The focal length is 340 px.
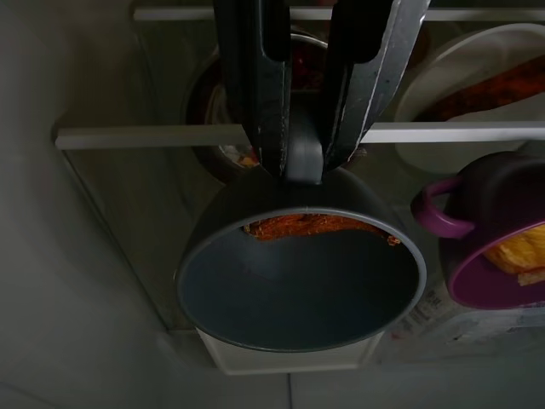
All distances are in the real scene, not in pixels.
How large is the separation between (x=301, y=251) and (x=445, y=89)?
270 mm

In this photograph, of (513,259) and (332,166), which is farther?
(513,259)

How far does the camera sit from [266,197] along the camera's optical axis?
4.03 inches

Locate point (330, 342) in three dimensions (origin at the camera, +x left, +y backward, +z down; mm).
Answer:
(-30, -172, 68)

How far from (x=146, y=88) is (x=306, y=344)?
0.279 m

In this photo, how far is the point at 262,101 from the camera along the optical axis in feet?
0.237

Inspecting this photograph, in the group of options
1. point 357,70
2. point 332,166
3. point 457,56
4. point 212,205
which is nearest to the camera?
point 357,70

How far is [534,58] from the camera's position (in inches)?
11.70

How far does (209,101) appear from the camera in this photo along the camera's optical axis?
30.6 centimetres

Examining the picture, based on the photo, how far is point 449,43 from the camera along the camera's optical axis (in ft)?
1.009

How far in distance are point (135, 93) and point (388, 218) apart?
276 mm

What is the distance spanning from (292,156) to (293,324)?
12.1 cm

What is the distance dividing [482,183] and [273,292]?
0.451 feet

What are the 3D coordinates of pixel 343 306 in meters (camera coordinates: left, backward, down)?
(-0.038, -0.178, 0.051)

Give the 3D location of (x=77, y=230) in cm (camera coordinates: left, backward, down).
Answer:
(11.9, -20.4, 1.2)

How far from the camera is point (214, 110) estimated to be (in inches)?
12.35

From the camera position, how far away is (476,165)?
0.684 feet

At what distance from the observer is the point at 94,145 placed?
0.182 meters

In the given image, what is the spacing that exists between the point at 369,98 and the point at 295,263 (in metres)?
0.139

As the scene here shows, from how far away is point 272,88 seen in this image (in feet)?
0.228

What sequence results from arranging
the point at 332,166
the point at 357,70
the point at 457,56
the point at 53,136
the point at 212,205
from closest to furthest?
the point at 357,70
the point at 332,166
the point at 212,205
the point at 53,136
the point at 457,56

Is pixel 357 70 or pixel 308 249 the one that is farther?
pixel 308 249

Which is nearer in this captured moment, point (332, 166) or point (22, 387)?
point (332, 166)
